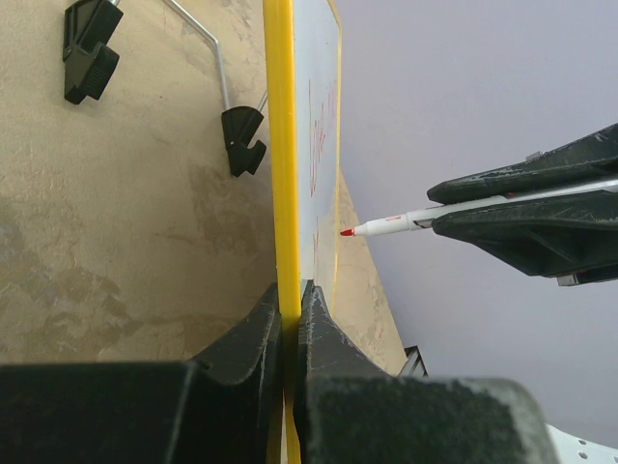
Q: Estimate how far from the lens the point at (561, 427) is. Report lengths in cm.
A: 57.9 cm.
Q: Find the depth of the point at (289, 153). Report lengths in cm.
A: 9.2 cm.
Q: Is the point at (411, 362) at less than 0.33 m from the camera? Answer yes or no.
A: No.
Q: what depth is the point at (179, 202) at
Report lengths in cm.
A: 27.9 cm.
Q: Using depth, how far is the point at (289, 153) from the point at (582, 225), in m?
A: 0.139 m.
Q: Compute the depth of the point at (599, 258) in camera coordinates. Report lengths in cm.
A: 18.5 cm.
